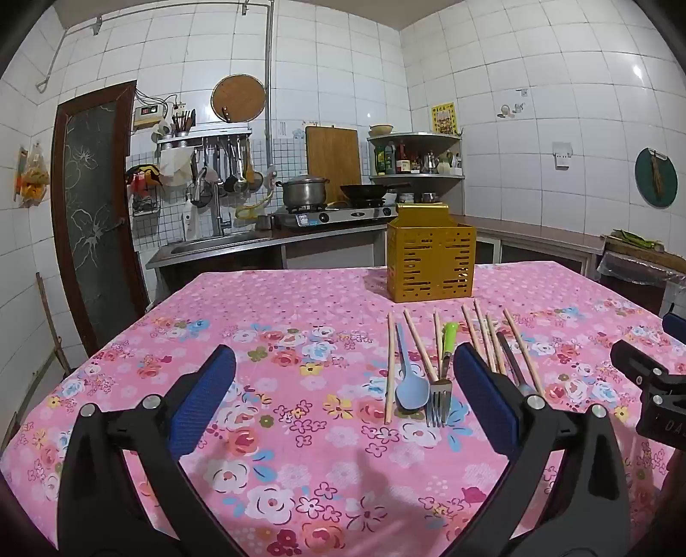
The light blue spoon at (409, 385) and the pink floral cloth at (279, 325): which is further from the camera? pink floral cloth
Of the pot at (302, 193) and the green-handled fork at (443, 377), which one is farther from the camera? pot
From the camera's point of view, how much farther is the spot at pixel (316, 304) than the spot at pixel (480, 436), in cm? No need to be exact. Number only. 28
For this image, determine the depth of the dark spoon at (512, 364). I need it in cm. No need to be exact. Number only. 25
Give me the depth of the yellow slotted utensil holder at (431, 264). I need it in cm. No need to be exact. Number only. 44
